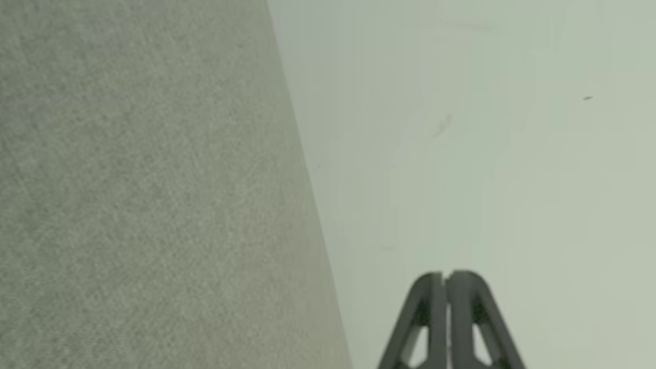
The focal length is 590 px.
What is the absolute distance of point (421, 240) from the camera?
2.287 feet

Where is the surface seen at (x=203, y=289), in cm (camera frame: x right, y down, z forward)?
(-4.7, 4.1, 23.7)

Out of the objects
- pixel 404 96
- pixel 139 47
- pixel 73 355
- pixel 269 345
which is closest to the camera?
pixel 73 355

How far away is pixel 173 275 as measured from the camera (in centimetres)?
22.0

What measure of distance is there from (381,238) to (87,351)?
565mm

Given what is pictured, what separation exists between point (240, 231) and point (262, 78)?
8.8cm

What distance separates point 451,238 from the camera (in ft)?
2.224

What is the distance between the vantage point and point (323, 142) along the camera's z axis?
691mm

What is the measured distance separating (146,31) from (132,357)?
11.0cm

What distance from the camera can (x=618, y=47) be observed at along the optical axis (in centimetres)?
52.0

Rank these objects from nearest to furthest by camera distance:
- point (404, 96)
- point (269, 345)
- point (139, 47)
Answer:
point (139, 47)
point (269, 345)
point (404, 96)

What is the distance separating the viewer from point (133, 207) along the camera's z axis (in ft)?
0.663

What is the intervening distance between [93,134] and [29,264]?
44 millimetres

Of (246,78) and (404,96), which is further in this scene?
(404,96)

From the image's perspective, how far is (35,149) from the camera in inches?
6.55

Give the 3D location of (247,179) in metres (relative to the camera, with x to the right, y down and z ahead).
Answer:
(-0.036, -0.002, 0.285)

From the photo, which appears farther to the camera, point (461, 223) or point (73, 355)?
point (461, 223)

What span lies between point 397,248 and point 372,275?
5.4 cm

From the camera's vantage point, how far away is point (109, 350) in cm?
18.6

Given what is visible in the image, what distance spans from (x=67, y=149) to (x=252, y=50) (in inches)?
5.82

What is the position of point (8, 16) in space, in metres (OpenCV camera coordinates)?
(-0.079, -0.042, 0.162)

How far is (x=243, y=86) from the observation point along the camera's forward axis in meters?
0.290

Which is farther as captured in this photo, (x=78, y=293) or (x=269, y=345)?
(x=269, y=345)
